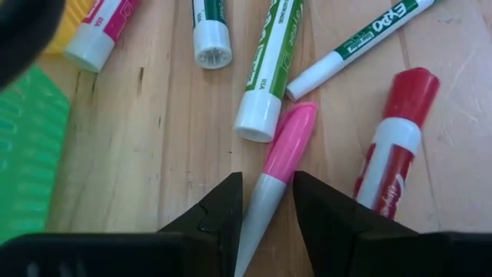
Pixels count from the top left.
Operator: What is the forward (approach-axis) distance from the jaw tips to the yellow basket located at (62, 39), in inches? Number only.
Robot: 1.6
Operator: What's the horizontal offset of the yellow basket located at (62, 39) from the tool tip in this view, in inches? Number only. Count right as positive.
Robot: -4.2
Operator: Relative to the claw's center line in the wrist camera, how far up or down is the green basket located at (34, 105), in inches? Number only. Count up as positive.
Robot: 1.3
Operator: How would the gripper need to translate, in its own coordinates, for its tips to touch the pink cap located at (297, 120), in inches? Number only. Use signs: + is right and up and forward.
Robot: 0.5, 1.0, 0.4
Operator: which way to nudge the arm for the green basket located at (34, 105), left or right
Robot: left
